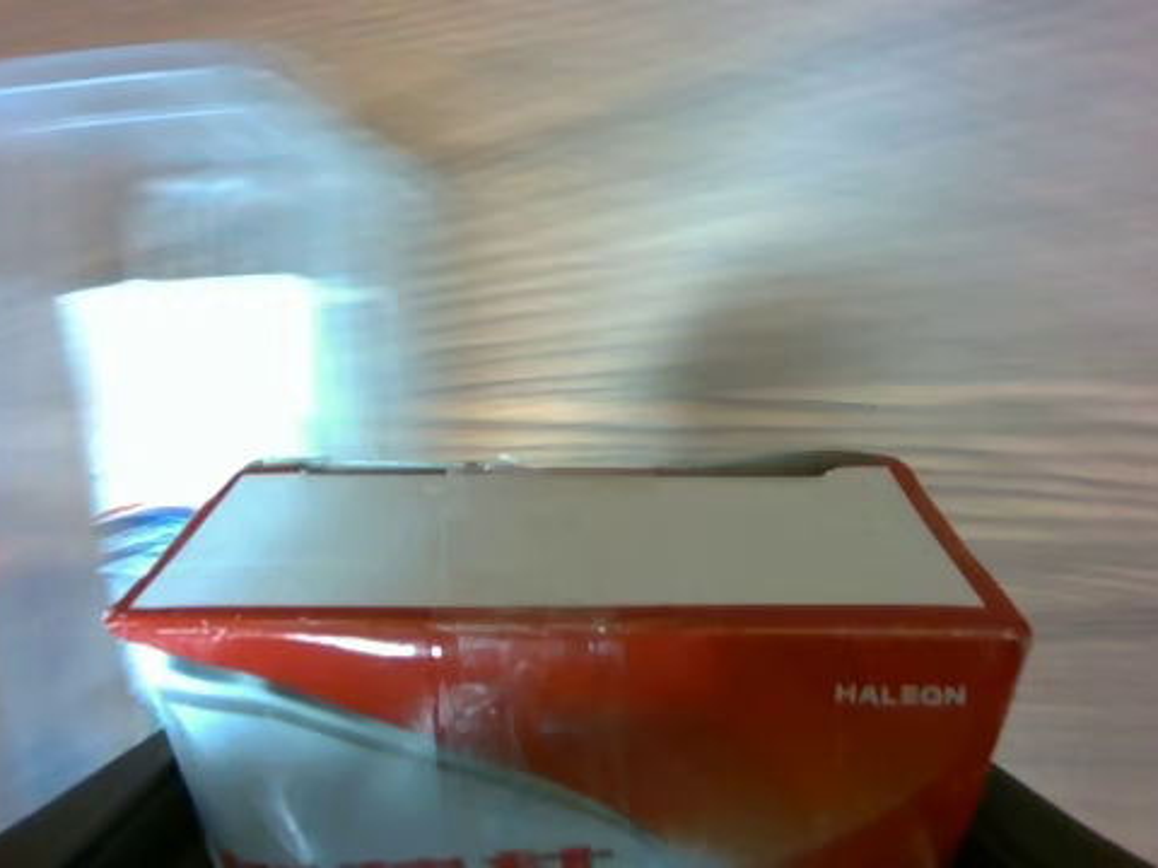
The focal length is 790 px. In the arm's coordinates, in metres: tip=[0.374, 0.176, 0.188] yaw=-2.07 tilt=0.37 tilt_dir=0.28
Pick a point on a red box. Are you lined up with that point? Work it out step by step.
Red box: at (507, 666)
Going straight down, the gripper lands at: (694, 440)
Offset right in the image ≈ 0.006 m, ignoring height (the point only appears left of the landing spot because of the viewpoint)
Offset up in the image ≈ 0.024 m, ignoring height (the point only appears below the landing spot because of the viewpoint)
Image right, in the arm's axes = (cos(yaw), sin(yaw)) = (cos(-2.07), sin(-2.07)) = (-0.479, -0.878)
Image up, in the arm's axes = (-sin(yaw), cos(yaw)) = (0.878, -0.479)
Move = offset right · image right + offset up · image up = 0.006 · (-0.479, -0.878) + 0.024 · (0.878, -0.479) = (0.018, -0.017) m
Goal = tip + move = (0.374, 0.176) + (0.018, -0.017) = (0.392, 0.159) m
Length of the move = √(0.018² + (-0.017)²) = 0.025 m
Lined up (within 0.02 m)? 0.025 ≥ 0.02, so no
